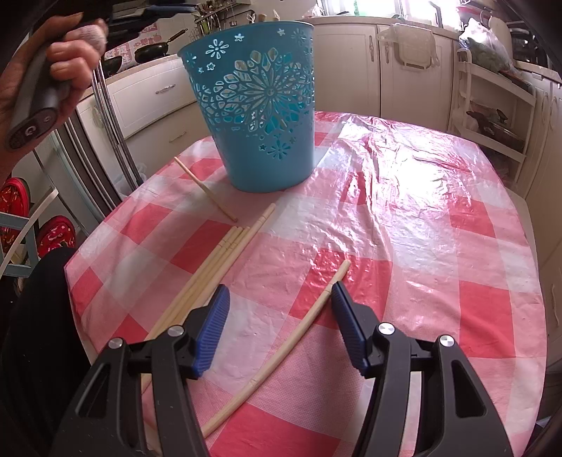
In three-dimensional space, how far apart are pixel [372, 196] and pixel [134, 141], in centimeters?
Looks like 121.1 cm.

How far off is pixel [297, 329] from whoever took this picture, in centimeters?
11.4 cm.

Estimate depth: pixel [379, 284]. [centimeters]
Approximately 12.6 cm.

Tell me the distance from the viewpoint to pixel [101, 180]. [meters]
0.372 m, roughly.

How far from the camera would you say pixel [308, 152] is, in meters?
Looks like 0.201 m.

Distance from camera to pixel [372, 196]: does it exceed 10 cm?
yep

